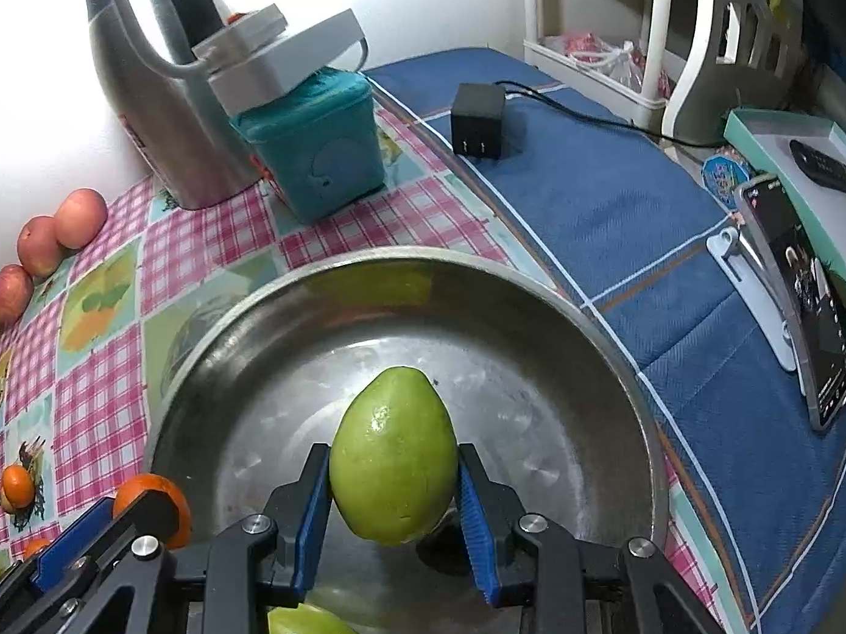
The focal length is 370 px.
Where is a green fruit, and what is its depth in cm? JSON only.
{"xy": [392, 455], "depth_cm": 9.8}
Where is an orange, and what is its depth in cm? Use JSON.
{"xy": [159, 482], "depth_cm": 12.6}
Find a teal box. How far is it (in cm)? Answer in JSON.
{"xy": [315, 139], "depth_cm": 18.6}
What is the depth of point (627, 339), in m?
0.171
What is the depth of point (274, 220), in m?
0.254
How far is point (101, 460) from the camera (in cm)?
19.4
